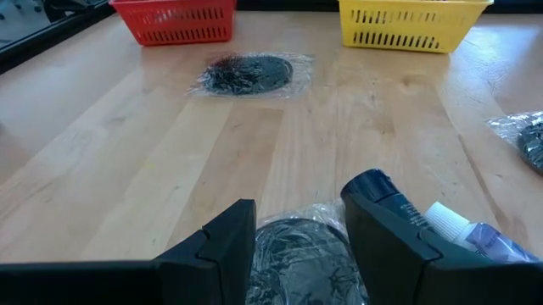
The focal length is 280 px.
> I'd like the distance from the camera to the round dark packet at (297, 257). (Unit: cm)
Close to 14.3 cm.
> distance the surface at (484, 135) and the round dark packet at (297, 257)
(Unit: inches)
7.1 in or so.
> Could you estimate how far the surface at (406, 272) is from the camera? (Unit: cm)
6.5 cm or so.
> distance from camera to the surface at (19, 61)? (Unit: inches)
That's 13.5 in.
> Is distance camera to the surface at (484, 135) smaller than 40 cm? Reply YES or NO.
YES
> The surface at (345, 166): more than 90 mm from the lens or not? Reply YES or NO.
YES
